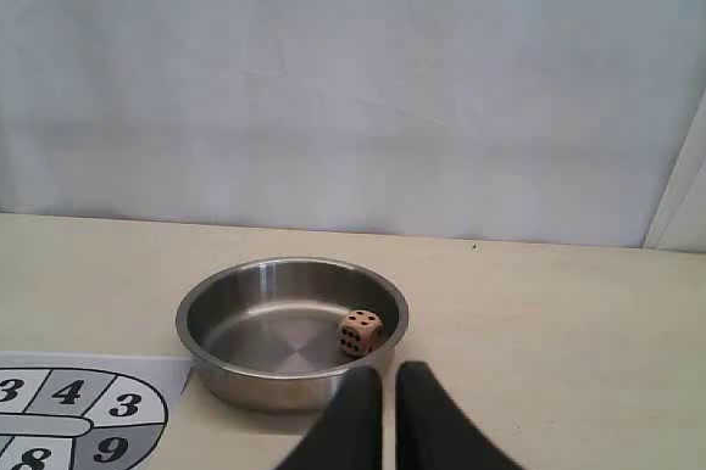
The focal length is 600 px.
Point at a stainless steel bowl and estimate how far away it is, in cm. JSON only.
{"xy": [259, 323], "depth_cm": 52.3}
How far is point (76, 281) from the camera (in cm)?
58.2
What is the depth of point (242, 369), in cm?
39.0
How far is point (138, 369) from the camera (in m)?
0.467
